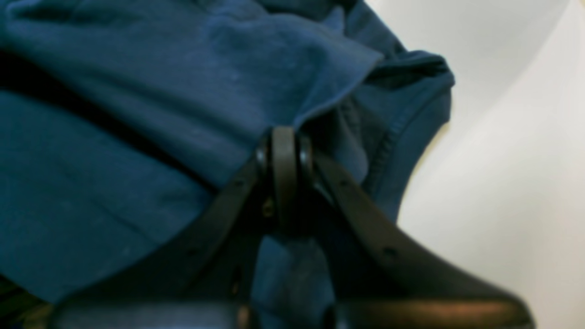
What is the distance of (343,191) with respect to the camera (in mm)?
79

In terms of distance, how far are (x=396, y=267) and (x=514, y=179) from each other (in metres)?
0.184

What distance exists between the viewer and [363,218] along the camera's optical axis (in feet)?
0.220

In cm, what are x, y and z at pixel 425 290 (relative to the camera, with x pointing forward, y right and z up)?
(4.6, 2.5, -2.3)

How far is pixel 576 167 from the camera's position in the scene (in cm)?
17.9

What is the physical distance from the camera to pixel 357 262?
0.065 metres

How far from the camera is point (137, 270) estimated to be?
5.1 cm

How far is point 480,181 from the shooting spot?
0.571ft

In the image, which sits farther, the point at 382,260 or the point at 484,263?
the point at 484,263

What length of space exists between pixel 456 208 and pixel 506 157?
0.179 ft

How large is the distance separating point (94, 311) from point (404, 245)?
0.059 meters

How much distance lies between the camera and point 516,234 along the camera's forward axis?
0.172 m

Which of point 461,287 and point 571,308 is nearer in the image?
point 461,287

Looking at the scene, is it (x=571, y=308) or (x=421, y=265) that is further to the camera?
(x=571, y=308)

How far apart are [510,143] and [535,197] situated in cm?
4.2

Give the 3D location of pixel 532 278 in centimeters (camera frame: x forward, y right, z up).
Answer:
(17.0, 16.5, -7.8)

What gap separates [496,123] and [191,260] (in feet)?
0.718

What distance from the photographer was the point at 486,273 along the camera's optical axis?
167 mm

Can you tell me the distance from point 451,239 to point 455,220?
0.043 ft

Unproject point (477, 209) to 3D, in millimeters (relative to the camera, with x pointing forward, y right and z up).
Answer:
(171, 127, -31)

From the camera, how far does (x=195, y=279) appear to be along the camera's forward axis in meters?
0.050
